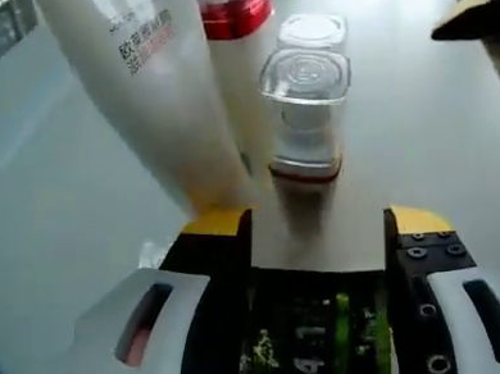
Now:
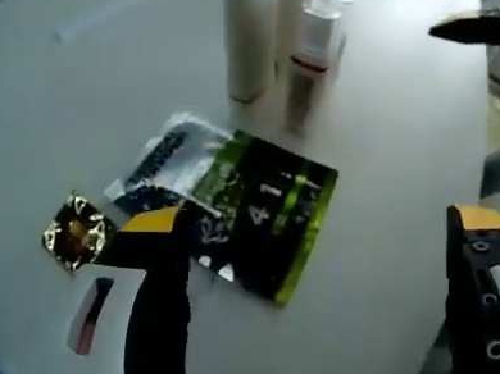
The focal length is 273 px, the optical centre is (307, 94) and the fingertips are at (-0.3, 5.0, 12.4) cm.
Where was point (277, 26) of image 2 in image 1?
[227, 116]
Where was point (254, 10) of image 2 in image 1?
[166, 125]
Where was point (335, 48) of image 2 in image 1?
[341, 141]
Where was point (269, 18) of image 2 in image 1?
[209, 118]
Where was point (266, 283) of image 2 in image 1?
out of view
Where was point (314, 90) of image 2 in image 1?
[324, 200]
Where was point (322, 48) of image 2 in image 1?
[322, 151]
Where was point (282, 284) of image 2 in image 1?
out of view
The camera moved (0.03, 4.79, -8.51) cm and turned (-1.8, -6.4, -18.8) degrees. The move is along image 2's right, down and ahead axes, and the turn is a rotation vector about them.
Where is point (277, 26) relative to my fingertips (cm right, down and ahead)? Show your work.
Match in image 1: (227, 116)
Lens distortion: small
With the camera's turn undone = (227, 116) rotated by (1.8, 6.4, 18.8) degrees = (257, 86)
Shift in y = 86 - 26 = 60 px
Pixels from centre = 86 - 94 = -8 px
Depth = (focal length * move down - pixels from centre * move ahead) / shift = (273 * 4.79 - (-8) * (-8.51)) / 60 = (1307.67 - 68.08) / 60 = 1239.59 / 60 = 20.7 cm
Right of the camera = (x - centre x) * depth / focal length = (277 - 307) * 20.7 / 273 = -2.3 cm
Down from the camera = (y - centre y) * depth / focal length = (26 - 94) * 20.7 / 273 = -5.2 cm
Offset = (right, down, depth) - fingertips = (-2.3, -5.2, 20.7) - (-0.3, 5.0, 12.4) = (-2.0, -10.2, 8.3) cm
Between the fingers? no
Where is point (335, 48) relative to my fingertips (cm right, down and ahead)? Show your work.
Match in image 1: (341, 141)
Lens distortion: small
With the camera's turn undone = (341, 141) rotated by (1.8, 6.4, 18.8) degrees = (356, 147)
Shift in y = 147 - 48 = 99 px
Pixels from centre = 147 - 94 = 53 px
Depth = (focal length * move down - pixels from centre * move ahead) / shift = (273 * 4.79 - 53 * (-8.51)) / 99 = (1307.67 - (-451.03)) / 99 = 1758.7 / 99 = 17.8 cm
Right of the camera = (x - centre x) * depth / focal length = (335 - 307) * 17.8 / 273 = 1.8 cm
Down from the camera = (y - centre y) * depth / focal length = (48 - 94) * 17.8 / 273 = -3.0 cm
Offset = (right, down, depth) - fingertips = (1.8, -3.0, 17.8) - (-0.3, 5.0, 12.4) = (2.1, -8.0, 5.4) cm
Between the fingers? no
